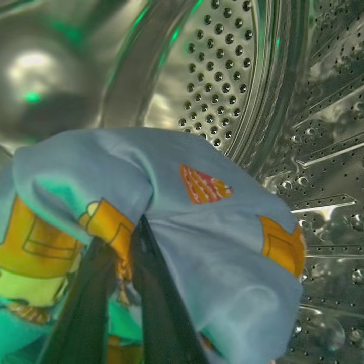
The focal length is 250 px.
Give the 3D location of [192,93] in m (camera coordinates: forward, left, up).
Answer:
(0.284, -0.011, 0.099)

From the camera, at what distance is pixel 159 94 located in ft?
0.873

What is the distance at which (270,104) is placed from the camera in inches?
11.15

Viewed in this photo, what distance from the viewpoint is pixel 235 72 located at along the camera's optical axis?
0.942ft

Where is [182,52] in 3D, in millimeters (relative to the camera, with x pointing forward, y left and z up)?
(255, 0, 132)

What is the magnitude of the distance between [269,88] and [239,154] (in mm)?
79

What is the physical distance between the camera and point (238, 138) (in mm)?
314

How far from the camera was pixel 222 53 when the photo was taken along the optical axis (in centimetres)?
27.4

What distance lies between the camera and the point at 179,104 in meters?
0.284

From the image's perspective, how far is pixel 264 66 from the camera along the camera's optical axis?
0.890 ft

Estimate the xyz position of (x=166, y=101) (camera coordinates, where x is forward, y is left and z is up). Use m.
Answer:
(0.274, 0.017, 0.089)

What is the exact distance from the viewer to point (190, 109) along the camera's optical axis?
11.51 inches

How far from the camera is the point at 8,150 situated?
8.75 inches
